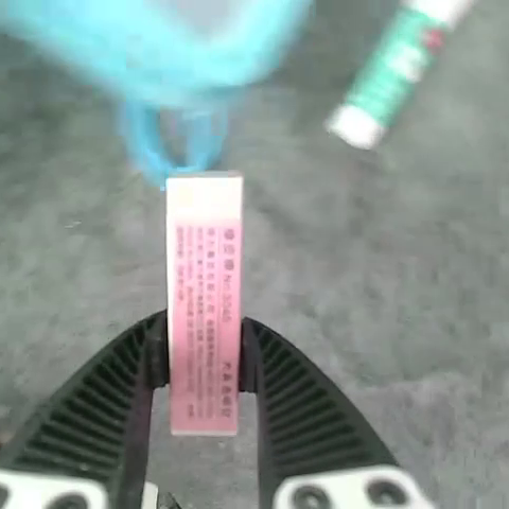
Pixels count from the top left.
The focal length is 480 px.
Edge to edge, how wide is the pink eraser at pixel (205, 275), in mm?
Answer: Around 18 mm.
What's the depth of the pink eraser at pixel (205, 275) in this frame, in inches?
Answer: Around 4.5 in.
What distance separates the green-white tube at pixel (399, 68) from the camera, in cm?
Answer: Around 21.2 cm.
